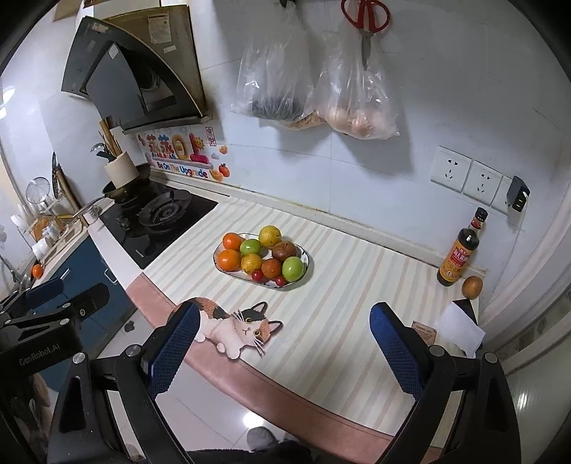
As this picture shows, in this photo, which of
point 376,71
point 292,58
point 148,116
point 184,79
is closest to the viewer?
point 376,71

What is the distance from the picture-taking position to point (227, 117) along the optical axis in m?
0.628

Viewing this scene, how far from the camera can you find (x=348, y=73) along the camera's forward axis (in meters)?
0.299

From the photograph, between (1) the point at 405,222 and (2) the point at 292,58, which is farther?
(1) the point at 405,222

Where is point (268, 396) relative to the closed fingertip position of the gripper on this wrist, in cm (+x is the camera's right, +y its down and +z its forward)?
(-3.3, 27.5, 24.0)

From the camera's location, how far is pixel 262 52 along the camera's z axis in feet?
1.083

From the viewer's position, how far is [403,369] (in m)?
0.072

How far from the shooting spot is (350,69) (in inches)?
11.54

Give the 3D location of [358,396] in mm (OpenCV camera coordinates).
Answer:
(150, 312, 350)

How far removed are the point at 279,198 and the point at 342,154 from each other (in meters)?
0.301

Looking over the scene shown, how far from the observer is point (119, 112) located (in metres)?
0.599

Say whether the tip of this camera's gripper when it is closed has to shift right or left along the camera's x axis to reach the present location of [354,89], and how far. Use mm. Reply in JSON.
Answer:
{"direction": "right", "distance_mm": 125}

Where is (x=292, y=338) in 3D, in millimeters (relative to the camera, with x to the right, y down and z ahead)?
(19, 214, 460)

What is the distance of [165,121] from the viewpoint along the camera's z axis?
656 millimetres

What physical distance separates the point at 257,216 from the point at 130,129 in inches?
34.78

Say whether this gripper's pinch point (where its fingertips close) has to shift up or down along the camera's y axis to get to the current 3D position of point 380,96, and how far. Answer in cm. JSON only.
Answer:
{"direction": "up", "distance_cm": 29.2}

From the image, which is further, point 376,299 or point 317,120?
point 376,299

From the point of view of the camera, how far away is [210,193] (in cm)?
91.8

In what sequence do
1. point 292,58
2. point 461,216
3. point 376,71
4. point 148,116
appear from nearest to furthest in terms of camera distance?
1. point 376,71
2. point 292,58
3. point 461,216
4. point 148,116

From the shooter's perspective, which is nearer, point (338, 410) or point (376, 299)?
point (338, 410)

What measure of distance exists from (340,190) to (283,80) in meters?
0.340

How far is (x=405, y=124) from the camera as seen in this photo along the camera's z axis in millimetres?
379

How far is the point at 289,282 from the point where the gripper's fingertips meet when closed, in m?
0.410

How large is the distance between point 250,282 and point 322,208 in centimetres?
31.7

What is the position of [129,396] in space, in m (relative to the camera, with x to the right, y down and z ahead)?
(-0.050, 0.050, 0.045)

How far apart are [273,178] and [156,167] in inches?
34.92

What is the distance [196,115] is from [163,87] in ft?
0.599
